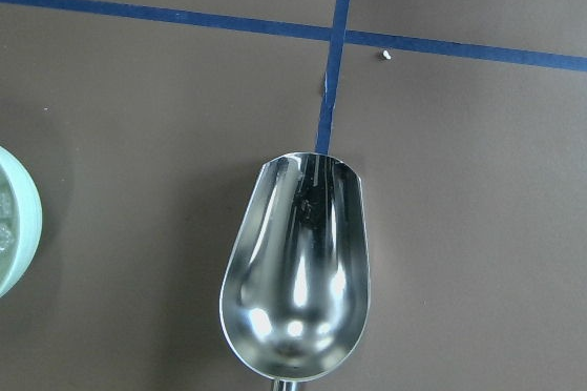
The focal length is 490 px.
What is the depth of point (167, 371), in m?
0.360
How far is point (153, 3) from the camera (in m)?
0.373
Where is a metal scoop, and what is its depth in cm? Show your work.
Pixel: (295, 288)
Edge pixels: (226, 271), (368, 271)
Apparent size = 368 - 226 = 142 px
Physical size: about 9.6 cm
Distance = focal length * physical size / apparent size = 490 * 9.6 / 142 = 33.1 cm
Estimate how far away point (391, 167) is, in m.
0.358
